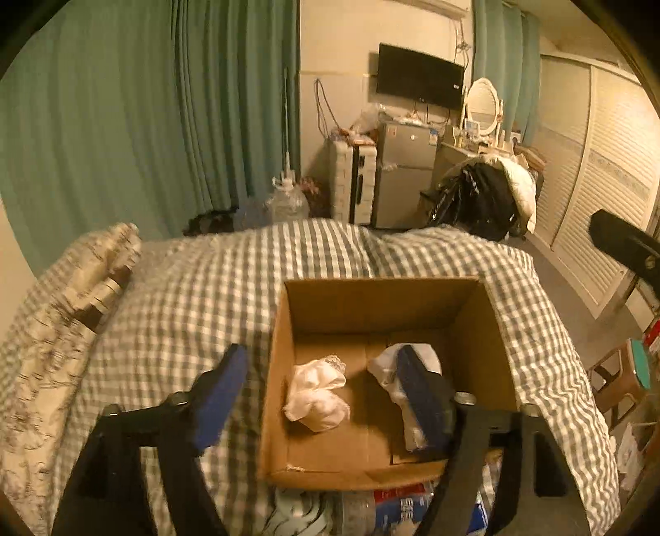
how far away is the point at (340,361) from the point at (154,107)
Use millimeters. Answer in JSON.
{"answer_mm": 1793}

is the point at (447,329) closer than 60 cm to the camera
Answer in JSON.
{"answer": true}

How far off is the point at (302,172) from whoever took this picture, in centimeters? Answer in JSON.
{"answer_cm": 190.7}

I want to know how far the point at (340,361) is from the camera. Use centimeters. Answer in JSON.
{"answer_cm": 29.5}

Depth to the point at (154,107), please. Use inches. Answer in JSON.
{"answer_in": 41.8}

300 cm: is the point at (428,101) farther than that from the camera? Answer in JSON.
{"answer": false}

